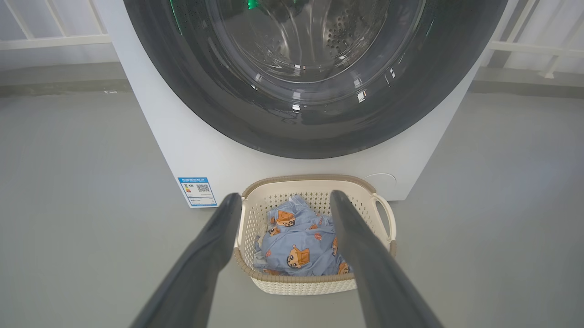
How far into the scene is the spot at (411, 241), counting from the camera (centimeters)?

The spot at (411, 241) sits about 52.8 cm away.

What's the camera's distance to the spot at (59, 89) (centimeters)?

102.8 cm.

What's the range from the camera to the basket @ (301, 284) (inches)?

About 13.8 in.

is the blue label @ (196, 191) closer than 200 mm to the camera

No.

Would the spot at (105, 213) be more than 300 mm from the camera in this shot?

Yes.

